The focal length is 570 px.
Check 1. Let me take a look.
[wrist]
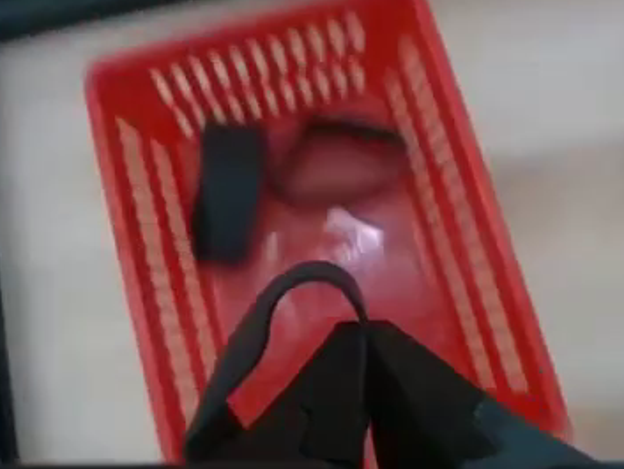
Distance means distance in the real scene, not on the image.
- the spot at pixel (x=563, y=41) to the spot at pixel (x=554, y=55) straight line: 0.8 cm.
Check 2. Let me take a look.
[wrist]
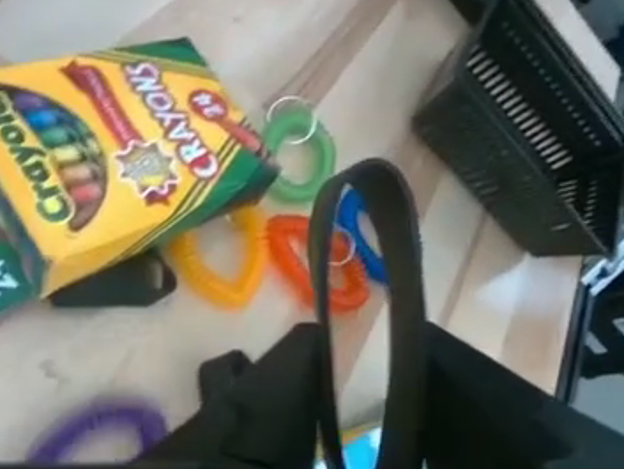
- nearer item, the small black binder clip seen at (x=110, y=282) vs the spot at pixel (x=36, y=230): The spot at pixel (x=36, y=230).
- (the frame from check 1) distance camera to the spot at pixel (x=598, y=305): 21.8 cm.
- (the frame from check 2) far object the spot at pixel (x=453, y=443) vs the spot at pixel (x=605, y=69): The spot at pixel (x=605, y=69).
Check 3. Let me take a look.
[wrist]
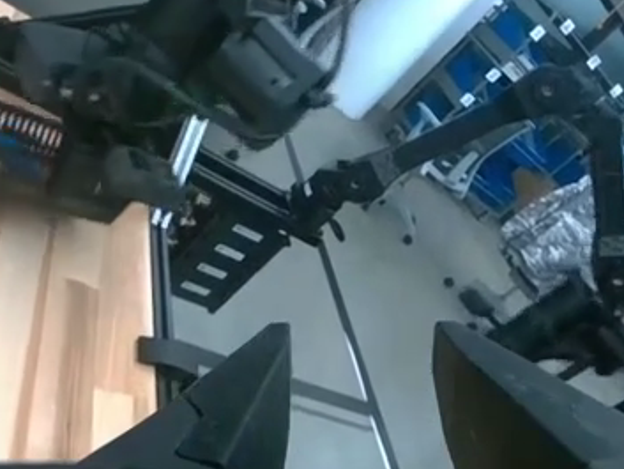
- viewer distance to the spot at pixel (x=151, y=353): 48.5 cm.
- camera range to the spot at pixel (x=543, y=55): 462.9 cm.
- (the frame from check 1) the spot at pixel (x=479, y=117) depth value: 23.5 cm.
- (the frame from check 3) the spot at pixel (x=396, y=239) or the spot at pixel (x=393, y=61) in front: The spot at pixel (x=396, y=239).
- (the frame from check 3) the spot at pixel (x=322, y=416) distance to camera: 210.8 cm.
